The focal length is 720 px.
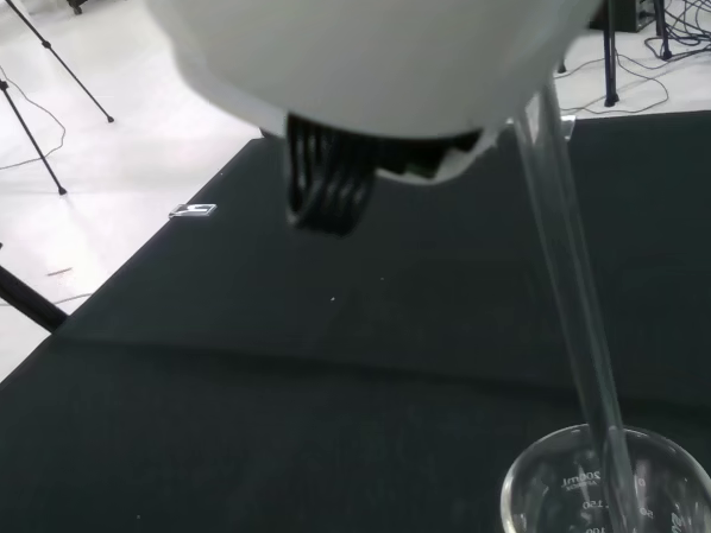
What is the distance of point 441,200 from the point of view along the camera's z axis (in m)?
0.61

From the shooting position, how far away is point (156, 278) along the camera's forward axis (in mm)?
618

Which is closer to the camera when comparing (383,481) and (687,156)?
(383,481)

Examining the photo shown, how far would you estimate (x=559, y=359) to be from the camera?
42.8 centimetres

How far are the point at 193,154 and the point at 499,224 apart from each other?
253.9cm

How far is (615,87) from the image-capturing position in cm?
235.1

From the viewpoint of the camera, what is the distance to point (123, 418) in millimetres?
479

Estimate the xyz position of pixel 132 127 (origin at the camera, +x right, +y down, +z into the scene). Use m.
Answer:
(-1.030, -0.645, 3.395)

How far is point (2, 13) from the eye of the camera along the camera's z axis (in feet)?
19.96

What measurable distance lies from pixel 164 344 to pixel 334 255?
14.7 cm

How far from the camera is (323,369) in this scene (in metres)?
0.47

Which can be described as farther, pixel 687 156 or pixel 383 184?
pixel 383 184

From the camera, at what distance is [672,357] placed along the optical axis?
1.340 feet

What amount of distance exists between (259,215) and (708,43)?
2.41 m

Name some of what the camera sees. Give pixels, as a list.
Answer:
- beaker (580, 494)
- rod (571, 268)

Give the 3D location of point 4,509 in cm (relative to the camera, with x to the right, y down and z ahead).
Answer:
(-20.8, 14.5, 43.7)

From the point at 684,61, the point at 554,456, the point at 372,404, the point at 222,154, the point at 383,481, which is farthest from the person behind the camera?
the point at 222,154

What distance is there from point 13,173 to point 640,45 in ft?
8.73
